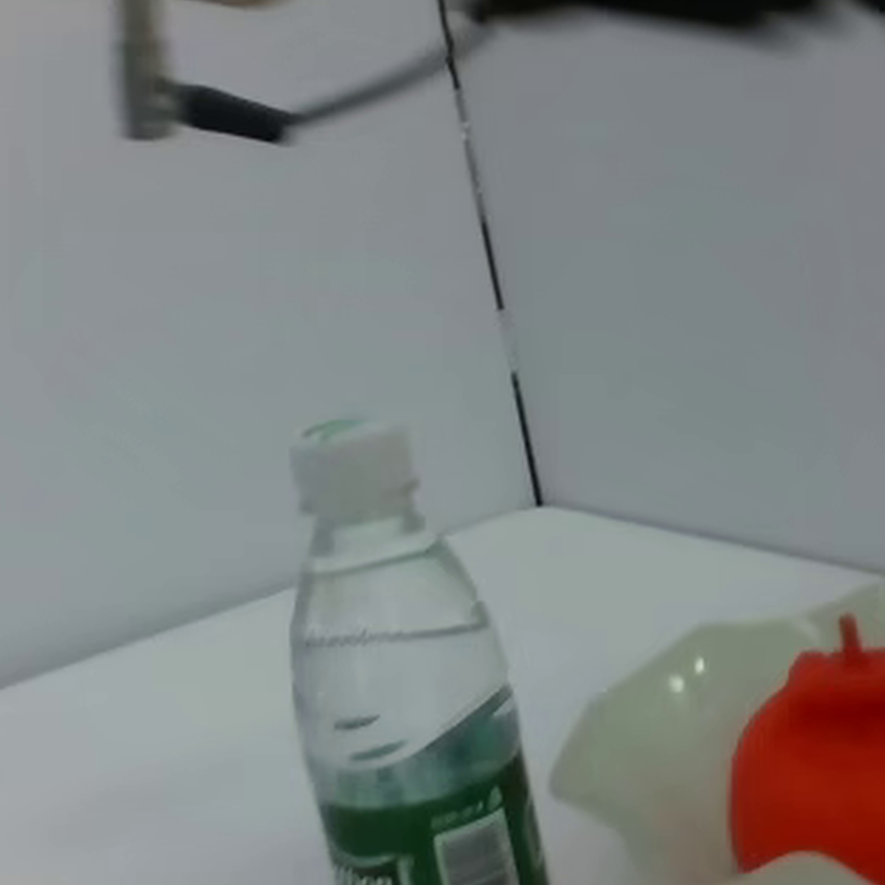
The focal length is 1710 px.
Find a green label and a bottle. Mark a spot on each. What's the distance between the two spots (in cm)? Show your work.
Green label: at (441, 877), depth ≈ 45.3 cm
Bottle: at (404, 699), depth ≈ 44.7 cm
Gap across the image ≈ 4.9 cm
Depth gap = 45.3 − 44.7 = 0.6 cm
Straight-line distance = √(gap across the image² + depth gap²) = √(4.9² + 0.6²) = 4.9 cm
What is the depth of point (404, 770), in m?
0.448
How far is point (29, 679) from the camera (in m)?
0.915
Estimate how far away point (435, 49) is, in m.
0.992
